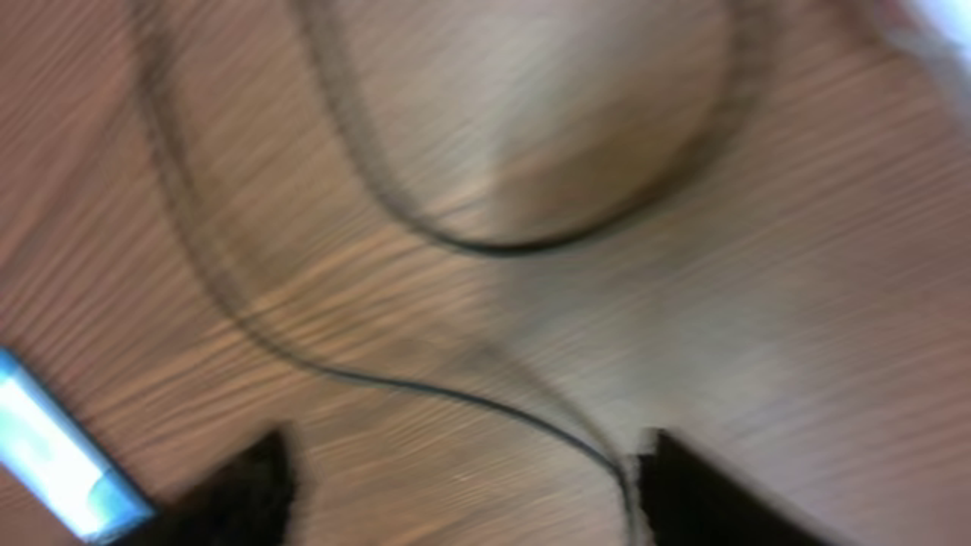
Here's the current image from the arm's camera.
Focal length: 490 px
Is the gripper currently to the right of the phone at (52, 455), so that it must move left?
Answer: yes
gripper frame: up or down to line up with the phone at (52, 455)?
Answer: down
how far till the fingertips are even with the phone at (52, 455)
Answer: 167 millimeters
